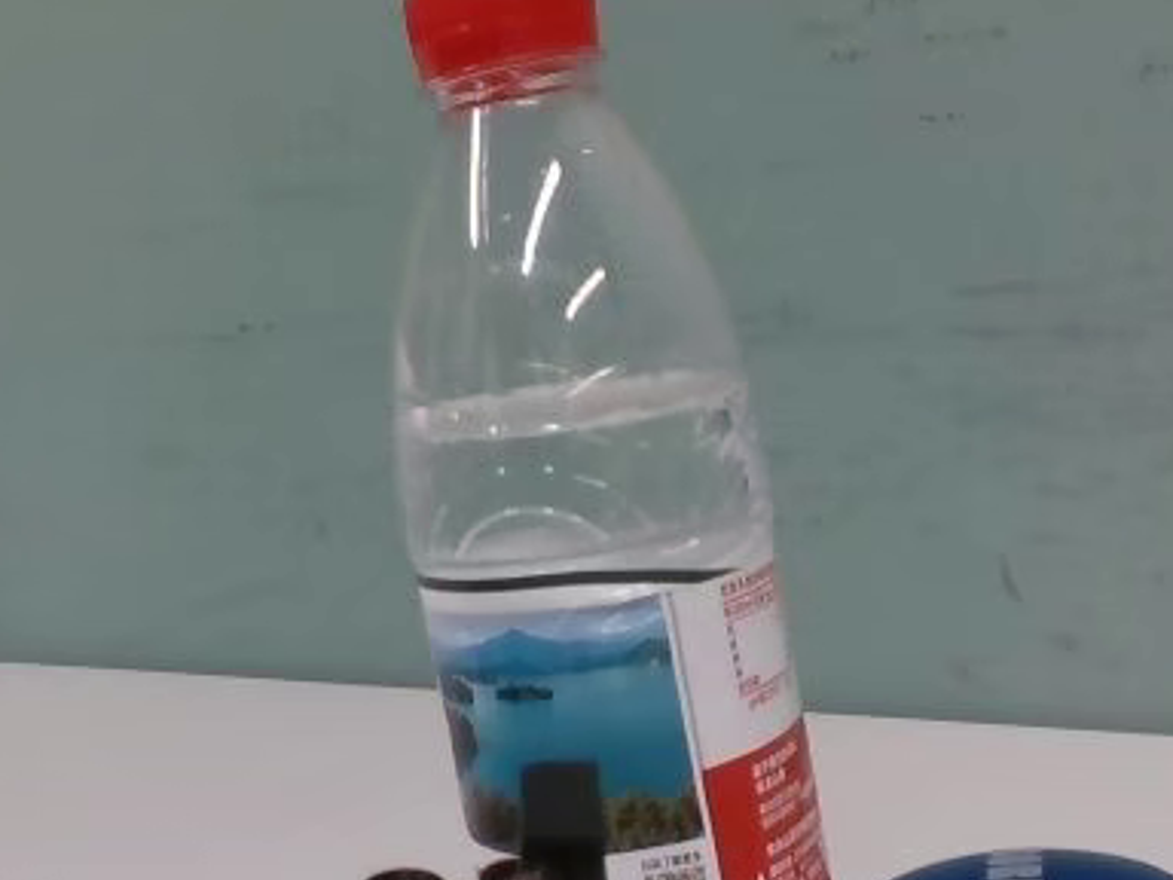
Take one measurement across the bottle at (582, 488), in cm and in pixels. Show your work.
True size ≈ 6.2 cm
Opposite edges: (404, 518), (762, 458)
Apparent size = √((762 − 404)² + (518 − 458)²) = 363 px
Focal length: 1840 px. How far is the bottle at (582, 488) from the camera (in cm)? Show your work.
Depth = focal length × true size / apparent size = 1840 × 6.2 / 363 = 31.4 cm
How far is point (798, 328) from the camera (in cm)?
61.8
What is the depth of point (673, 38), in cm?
62.3
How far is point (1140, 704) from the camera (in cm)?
57.0
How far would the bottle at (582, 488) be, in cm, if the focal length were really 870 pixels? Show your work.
Depth = focal length × true size / apparent size = 870 × 6.2 / 363 = 14.9 cm
